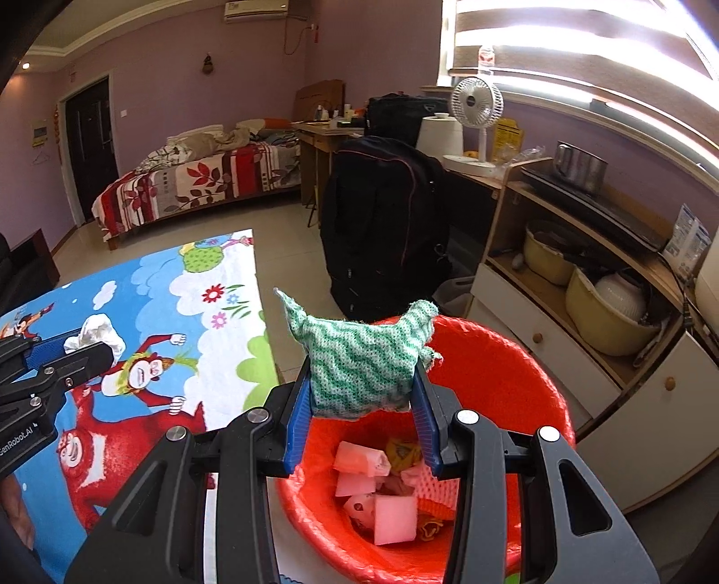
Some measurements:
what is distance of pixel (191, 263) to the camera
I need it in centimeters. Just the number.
42.9
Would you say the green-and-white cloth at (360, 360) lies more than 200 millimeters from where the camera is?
no
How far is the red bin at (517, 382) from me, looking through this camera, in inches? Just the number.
9.7
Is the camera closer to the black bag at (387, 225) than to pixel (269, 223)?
yes
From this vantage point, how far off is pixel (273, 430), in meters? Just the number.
0.074
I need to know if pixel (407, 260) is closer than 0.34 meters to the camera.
no
